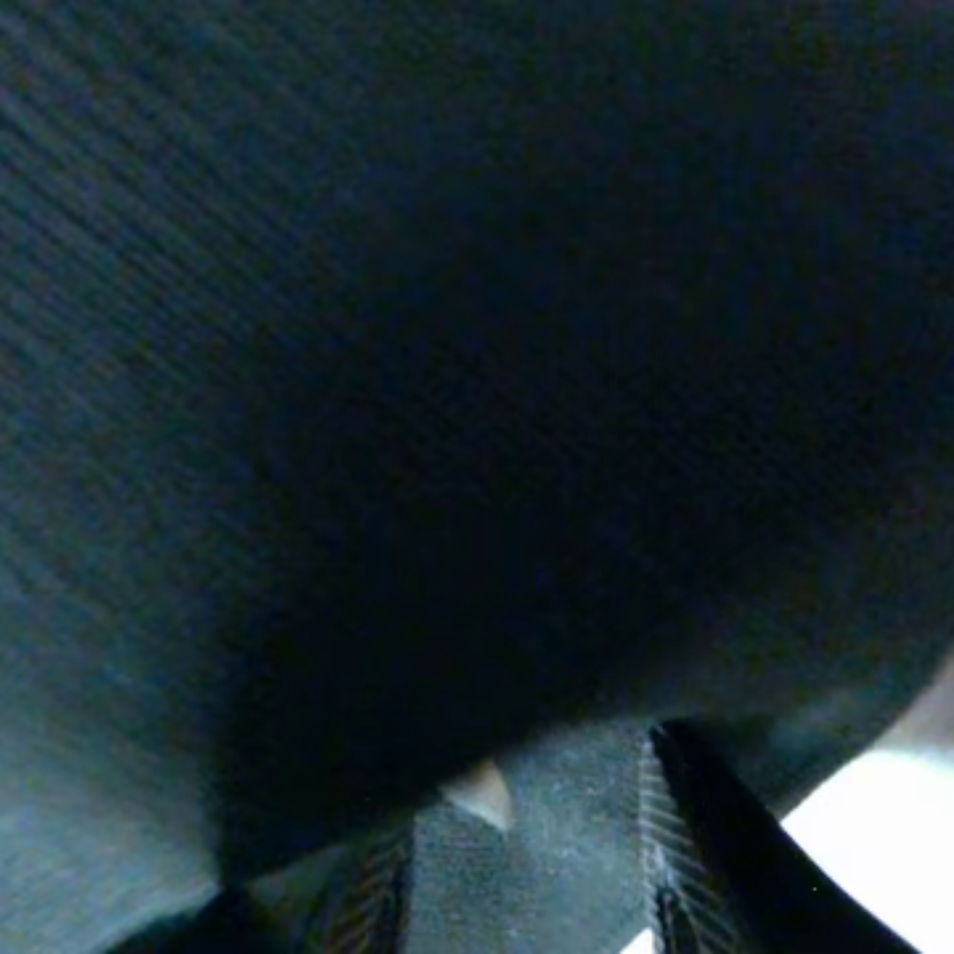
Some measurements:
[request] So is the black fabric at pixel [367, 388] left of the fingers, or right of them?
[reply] left
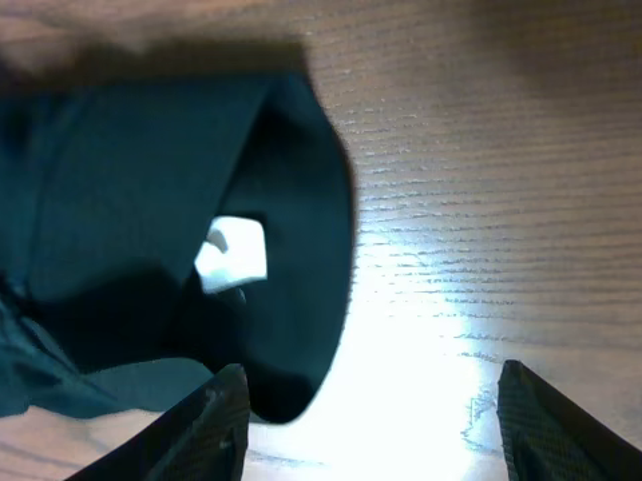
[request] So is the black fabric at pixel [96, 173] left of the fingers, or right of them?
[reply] left
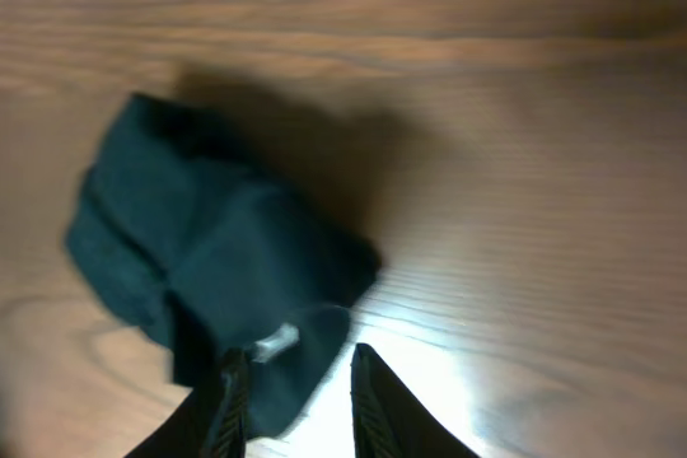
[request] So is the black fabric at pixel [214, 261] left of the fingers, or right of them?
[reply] left
